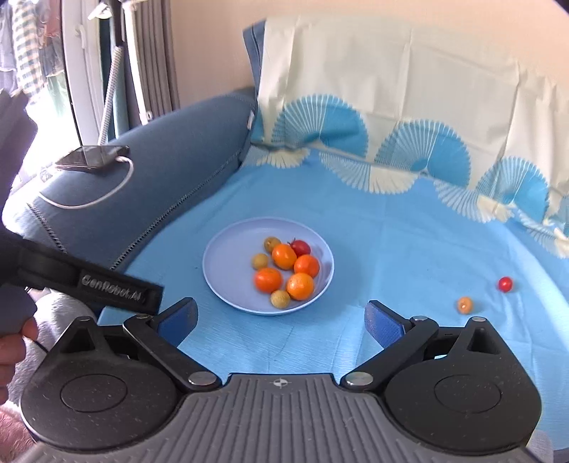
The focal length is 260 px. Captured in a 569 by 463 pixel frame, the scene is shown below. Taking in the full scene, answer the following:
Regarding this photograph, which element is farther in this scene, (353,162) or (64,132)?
(64,132)

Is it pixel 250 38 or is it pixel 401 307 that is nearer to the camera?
pixel 401 307

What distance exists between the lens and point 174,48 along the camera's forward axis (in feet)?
2.748

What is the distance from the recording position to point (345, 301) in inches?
14.65

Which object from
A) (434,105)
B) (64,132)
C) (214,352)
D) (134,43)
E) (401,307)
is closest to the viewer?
(214,352)

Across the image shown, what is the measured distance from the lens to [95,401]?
1.58 inches

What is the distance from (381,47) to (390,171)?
332 millimetres

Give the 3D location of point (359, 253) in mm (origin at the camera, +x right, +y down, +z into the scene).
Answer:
(133, 23, 449)

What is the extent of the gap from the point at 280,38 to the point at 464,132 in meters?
0.554

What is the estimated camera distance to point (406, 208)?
0.546 m

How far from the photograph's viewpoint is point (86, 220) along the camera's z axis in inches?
12.00

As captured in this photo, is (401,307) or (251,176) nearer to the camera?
(401,307)

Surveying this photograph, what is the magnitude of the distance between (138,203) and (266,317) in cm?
27.6

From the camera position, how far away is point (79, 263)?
0.345ft

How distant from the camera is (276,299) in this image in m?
0.347

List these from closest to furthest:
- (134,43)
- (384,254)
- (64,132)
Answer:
(384,254), (134,43), (64,132)

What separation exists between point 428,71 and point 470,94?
126 mm

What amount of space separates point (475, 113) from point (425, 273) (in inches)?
18.48

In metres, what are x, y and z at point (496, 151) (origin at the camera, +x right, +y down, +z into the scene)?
(0.578, -0.235, 0.513)

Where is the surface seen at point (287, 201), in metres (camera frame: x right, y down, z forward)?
(0.012, -0.080, 0.556)

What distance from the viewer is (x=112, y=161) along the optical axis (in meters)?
0.345

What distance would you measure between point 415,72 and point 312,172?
0.390 metres

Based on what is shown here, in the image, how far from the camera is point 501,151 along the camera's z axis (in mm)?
505
